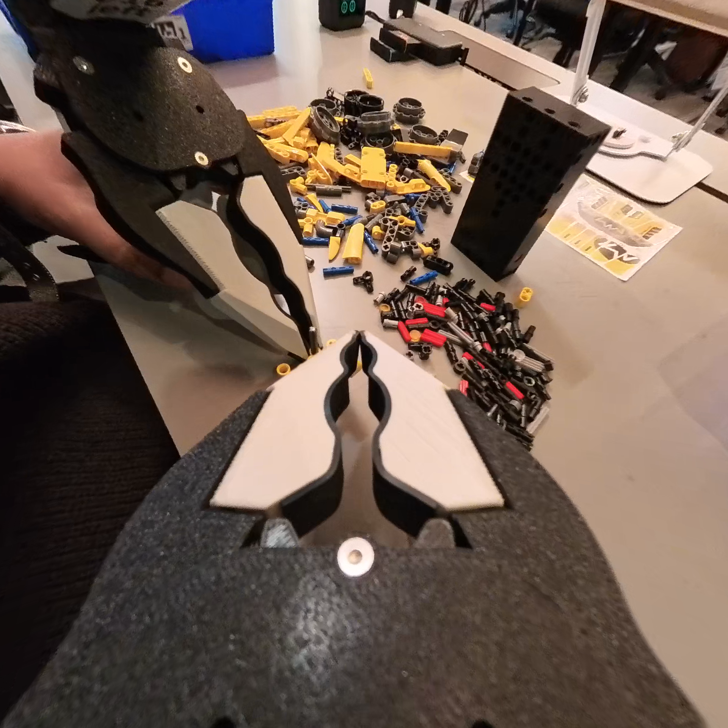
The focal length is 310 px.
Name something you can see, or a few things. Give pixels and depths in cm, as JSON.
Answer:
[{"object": "tall perforated black block", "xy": [524, 185], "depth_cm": 19.6}]

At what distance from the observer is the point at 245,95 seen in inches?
14.78

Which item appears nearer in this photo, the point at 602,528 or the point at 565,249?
the point at 602,528

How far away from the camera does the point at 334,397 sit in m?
0.097

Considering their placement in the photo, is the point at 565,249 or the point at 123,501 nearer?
the point at 123,501

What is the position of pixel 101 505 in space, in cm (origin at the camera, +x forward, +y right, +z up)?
(14.9, -12.8, -6.9)

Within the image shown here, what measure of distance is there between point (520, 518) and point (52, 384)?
0.226 metres

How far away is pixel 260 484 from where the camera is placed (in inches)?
2.69

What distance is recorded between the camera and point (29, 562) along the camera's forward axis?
0.127 metres

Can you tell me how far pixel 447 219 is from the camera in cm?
28.6

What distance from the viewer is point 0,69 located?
35.4 cm

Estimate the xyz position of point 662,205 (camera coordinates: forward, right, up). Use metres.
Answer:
(0.329, 0.321, 0.170)

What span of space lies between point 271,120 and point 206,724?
0.418 meters

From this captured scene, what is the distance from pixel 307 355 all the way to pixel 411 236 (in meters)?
0.149

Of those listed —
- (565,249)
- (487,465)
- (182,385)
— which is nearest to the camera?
(487,465)

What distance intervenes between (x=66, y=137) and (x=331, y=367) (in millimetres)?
131

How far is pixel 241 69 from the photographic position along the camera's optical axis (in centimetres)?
41.2

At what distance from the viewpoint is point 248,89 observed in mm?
384
